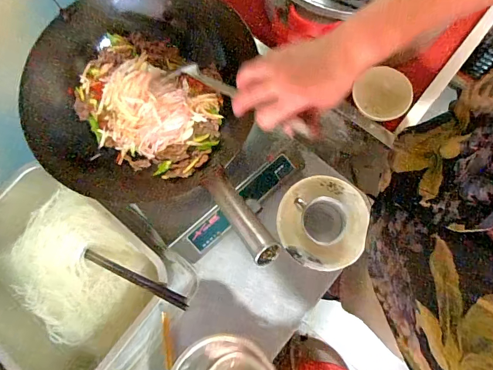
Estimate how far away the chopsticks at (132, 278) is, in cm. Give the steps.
Edge pixels: (85, 250), (188, 305)
Real span ~ 19.9 cm
Span in pixels = sqrt((188 - 85)**2 + (305 - 250)**2) = 117 px
Focal length ~ 350 px
Distance = focal length * real span / span in pixels = 350 * 19.9 / 117 = 59.5 cm
